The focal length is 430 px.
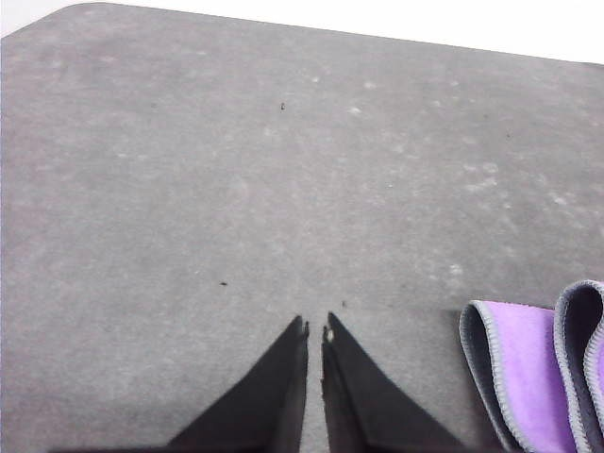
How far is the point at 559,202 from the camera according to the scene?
36.9 centimetres

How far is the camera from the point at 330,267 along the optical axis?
0.28m

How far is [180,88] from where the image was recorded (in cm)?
46.0

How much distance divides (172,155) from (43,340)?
0.608ft

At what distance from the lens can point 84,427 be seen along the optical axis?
0.619 ft

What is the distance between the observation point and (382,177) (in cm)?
36.9

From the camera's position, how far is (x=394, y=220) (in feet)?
1.07

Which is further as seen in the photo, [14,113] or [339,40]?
[339,40]

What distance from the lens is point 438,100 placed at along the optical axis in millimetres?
509

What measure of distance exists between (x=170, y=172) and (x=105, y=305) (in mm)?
134

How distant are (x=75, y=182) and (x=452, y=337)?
28.3 cm

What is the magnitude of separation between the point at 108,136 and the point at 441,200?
0.29 metres

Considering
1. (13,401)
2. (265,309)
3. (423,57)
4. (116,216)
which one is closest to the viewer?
(13,401)

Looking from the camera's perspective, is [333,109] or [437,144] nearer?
[437,144]

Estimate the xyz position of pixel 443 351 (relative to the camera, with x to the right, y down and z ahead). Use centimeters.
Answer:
(7.2, 7.0, 24.0)

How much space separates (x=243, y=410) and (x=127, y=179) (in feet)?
0.95

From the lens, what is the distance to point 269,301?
25.4 centimetres

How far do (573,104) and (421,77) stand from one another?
193mm

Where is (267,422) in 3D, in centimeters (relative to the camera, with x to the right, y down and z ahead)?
(-0.8, 3.4, 7.4)

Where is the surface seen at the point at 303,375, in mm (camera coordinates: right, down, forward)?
(-3, 35, 102)

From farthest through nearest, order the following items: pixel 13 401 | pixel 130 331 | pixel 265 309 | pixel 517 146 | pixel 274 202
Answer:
pixel 517 146 > pixel 274 202 > pixel 265 309 > pixel 130 331 > pixel 13 401

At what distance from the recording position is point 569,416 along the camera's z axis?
0.20 m

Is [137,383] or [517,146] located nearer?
[137,383]
